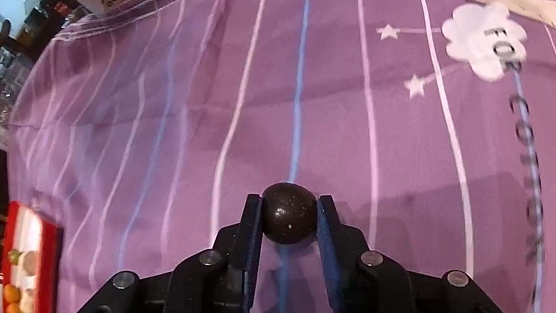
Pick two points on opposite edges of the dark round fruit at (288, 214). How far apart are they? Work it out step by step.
Actual size ~ 2.7 cm
Opposite edges: (288, 182), (288, 244)
Size in pixels = 244 - 182 = 62 px
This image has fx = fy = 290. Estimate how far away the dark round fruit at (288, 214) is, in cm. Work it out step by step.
Distance from the camera = focal length * actual size / size in pixels = 290 * 2.7 / 62 = 12.6 cm
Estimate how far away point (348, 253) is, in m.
0.082
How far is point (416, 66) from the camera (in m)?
0.148
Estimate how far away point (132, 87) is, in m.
0.272
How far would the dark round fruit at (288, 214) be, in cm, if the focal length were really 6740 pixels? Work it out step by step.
Distance from the camera = focal length * actual size / size in pixels = 6740 * 2.7 / 62 = 293.5 cm
